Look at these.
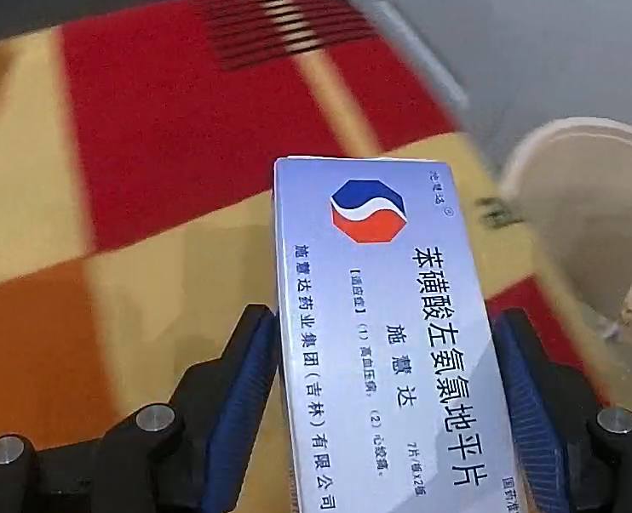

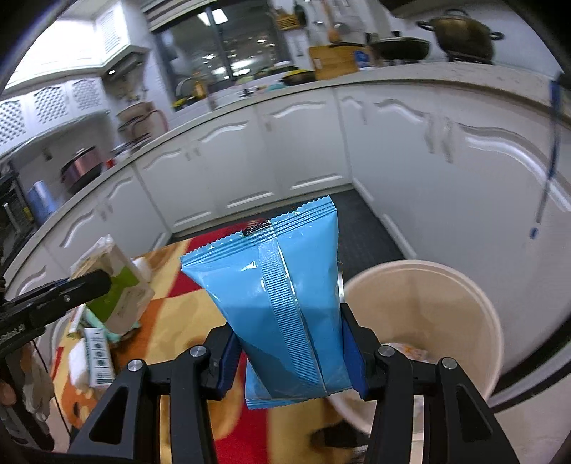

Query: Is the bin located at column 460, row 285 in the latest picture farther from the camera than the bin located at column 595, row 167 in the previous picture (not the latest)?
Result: no
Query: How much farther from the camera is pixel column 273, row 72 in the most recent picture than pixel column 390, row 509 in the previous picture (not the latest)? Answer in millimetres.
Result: 1220mm
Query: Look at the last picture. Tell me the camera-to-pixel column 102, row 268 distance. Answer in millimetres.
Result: 120mm
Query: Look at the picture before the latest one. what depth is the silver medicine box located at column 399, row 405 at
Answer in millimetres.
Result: 101mm
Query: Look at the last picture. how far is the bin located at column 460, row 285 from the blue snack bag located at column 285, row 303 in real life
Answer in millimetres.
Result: 311mm
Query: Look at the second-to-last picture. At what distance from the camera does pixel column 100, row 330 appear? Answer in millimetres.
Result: 185mm
